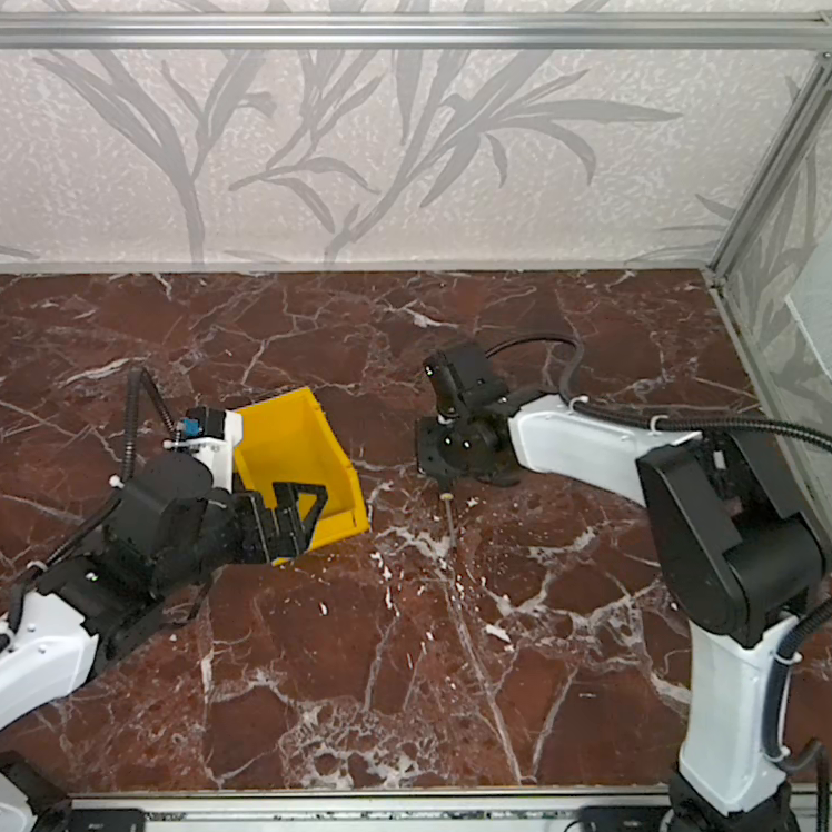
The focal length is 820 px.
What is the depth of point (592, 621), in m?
0.898
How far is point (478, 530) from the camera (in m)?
0.970
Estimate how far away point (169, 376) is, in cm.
111.2
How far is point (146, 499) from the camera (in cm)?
61.9
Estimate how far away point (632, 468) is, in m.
0.566
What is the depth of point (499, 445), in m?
0.757
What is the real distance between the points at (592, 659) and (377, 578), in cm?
24.1
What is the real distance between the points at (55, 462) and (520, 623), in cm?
58.8
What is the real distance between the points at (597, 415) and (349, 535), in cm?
37.6
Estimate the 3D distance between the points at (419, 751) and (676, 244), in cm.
85.0
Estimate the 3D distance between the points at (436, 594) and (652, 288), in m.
0.602
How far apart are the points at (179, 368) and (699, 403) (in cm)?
69.7
